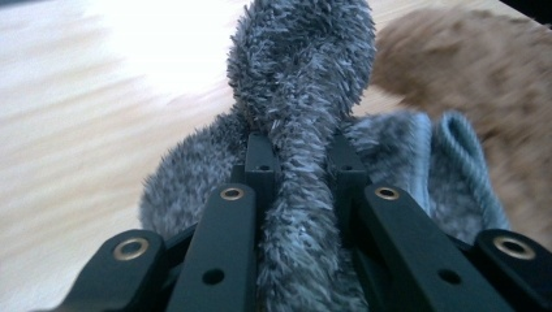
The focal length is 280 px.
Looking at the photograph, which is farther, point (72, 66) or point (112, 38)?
point (112, 38)

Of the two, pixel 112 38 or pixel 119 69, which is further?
pixel 112 38

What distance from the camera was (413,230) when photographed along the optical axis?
62 mm

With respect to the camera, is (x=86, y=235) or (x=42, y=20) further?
(x=42, y=20)

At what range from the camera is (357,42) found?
10.2cm

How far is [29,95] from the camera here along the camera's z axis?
0.793 ft

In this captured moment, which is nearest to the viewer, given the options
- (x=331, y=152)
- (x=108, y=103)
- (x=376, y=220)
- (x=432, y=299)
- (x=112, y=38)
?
(x=432, y=299)

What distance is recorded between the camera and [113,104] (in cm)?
24.5

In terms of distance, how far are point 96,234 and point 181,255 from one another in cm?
14.9

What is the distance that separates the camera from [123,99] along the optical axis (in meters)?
0.248

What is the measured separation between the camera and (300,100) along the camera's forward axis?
9.8 centimetres

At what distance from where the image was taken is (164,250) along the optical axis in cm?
6.2

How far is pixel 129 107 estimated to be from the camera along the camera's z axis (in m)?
0.244

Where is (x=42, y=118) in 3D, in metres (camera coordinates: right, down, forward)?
(-0.192, -0.030, 0.231)

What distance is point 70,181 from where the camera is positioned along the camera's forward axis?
204 millimetres

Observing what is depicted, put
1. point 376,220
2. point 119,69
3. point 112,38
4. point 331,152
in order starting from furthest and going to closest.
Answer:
point 112,38
point 119,69
point 331,152
point 376,220

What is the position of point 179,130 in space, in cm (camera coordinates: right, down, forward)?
(-8.0, -2.1, 23.6)

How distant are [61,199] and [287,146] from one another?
0.617ft

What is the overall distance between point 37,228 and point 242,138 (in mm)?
166

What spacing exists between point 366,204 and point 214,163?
0.067 m

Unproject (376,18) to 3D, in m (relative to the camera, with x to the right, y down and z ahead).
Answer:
(0.129, -0.173, 0.354)

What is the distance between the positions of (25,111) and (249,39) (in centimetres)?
23.5

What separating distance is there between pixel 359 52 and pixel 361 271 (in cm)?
7.4
